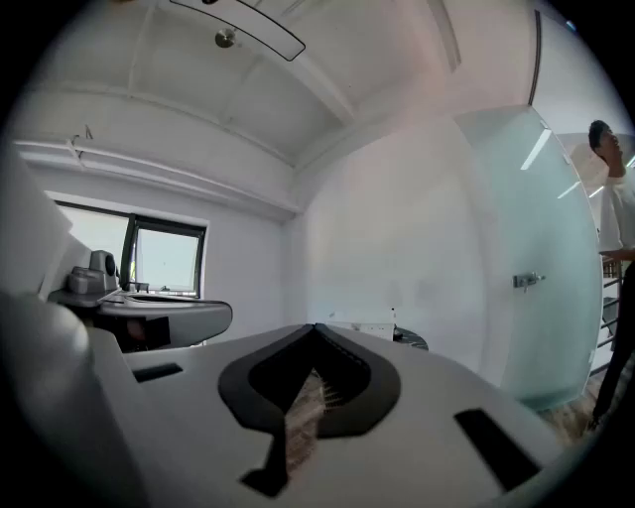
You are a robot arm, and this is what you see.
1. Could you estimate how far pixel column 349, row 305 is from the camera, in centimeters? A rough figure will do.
around 135 centimeters
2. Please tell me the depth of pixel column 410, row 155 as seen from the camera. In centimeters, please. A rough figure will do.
around 107 centimeters
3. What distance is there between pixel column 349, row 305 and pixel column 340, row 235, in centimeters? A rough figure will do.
around 69 centimeters
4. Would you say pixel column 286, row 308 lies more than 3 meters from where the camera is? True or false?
false
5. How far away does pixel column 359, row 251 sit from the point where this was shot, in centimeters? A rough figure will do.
around 135 centimeters
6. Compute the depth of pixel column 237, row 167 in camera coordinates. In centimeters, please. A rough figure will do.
around 179 centimeters
